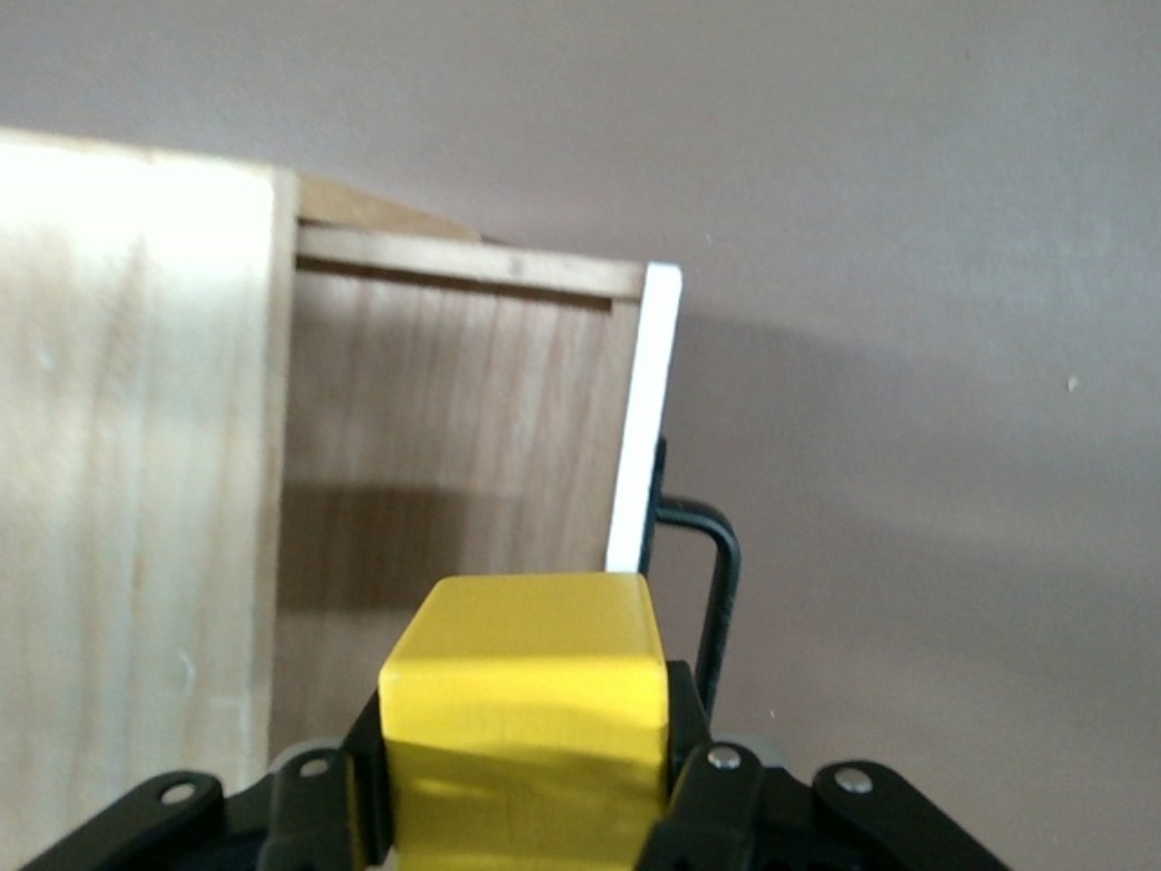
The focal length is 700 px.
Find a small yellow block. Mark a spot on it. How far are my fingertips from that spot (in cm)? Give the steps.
Where the fingertips would meet: pixel (538, 694), depth ≈ 16.4 cm
Small yellow block: pixel (526, 690), depth ≈ 12.1 cm
Forward = object depth − fingertip depth = 12.1 − 16.4 = -4.3 cm
Right of the fingertips ≈ 0.1 cm
Down from the fingertips ≈ -1.6 cm
Distance = √(forward² + right² + down²) = √((-4.3)² + 0.1² + (-1.6)²) = 4.6 cm
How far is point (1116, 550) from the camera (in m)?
0.367
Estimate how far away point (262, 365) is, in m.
0.181
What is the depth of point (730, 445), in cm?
38.1
